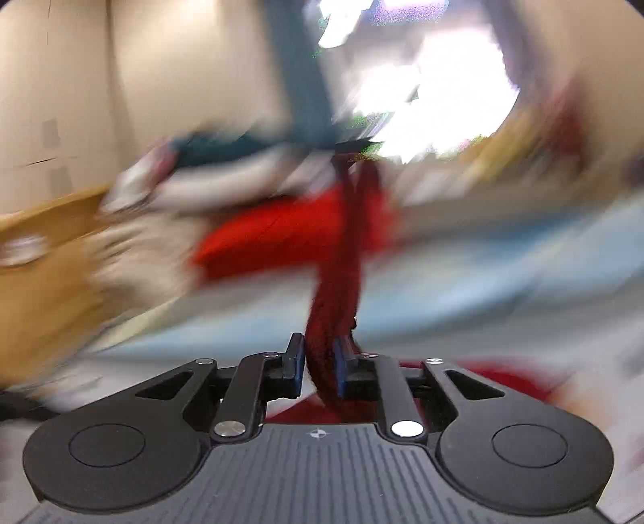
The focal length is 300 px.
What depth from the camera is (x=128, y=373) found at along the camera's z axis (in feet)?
2.134

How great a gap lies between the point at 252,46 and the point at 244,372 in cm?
175.7

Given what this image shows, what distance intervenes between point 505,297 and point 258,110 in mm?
1285

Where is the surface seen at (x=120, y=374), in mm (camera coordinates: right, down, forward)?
(-540, 283, 655)

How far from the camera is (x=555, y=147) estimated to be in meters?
0.932

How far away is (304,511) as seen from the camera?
3.6cm

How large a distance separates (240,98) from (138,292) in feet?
3.074

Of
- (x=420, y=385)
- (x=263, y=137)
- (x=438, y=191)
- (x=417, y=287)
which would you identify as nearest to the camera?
(x=420, y=385)

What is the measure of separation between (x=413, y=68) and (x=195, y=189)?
171.2cm

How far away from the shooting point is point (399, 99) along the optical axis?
70.43 inches

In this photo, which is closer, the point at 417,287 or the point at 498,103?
the point at 417,287

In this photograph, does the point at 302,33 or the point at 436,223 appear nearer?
the point at 436,223

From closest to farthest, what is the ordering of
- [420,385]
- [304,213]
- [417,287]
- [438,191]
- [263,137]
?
1. [420,385]
2. [417,287]
3. [304,213]
4. [263,137]
5. [438,191]

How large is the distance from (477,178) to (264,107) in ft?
3.421

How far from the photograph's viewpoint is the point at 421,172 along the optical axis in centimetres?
119.6

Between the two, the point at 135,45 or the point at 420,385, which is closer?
the point at 420,385

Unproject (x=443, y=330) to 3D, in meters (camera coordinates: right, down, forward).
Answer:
(0.222, 0.108, 0.501)

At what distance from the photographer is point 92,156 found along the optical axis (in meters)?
1.205

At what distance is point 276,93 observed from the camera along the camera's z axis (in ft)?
4.891

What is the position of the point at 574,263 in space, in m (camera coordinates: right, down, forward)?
(0.539, -0.015, 0.471)

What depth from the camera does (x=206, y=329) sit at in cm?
75.4

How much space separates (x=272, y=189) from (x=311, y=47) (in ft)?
4.450

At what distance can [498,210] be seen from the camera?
40.67 inches
